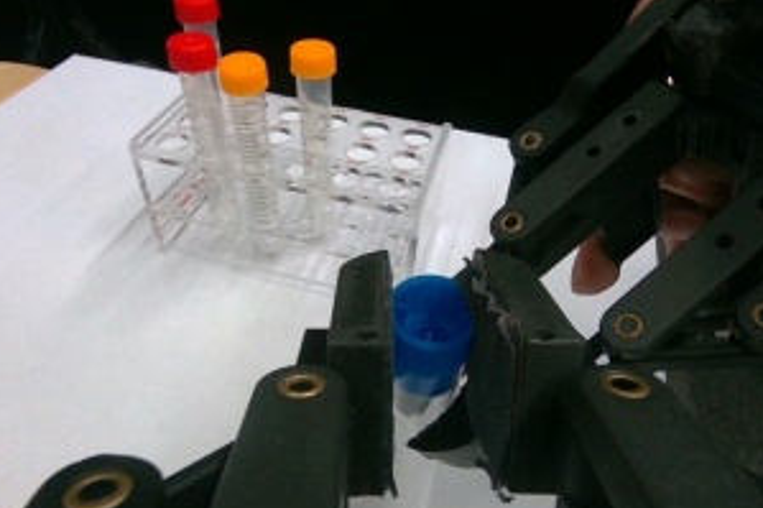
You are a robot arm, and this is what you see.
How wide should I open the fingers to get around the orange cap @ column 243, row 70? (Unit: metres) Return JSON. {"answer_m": 0.020}
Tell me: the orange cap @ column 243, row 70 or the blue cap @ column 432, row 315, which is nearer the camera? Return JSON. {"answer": "blue cap"}
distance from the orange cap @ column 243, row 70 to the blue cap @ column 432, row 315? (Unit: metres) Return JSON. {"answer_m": 0.186}
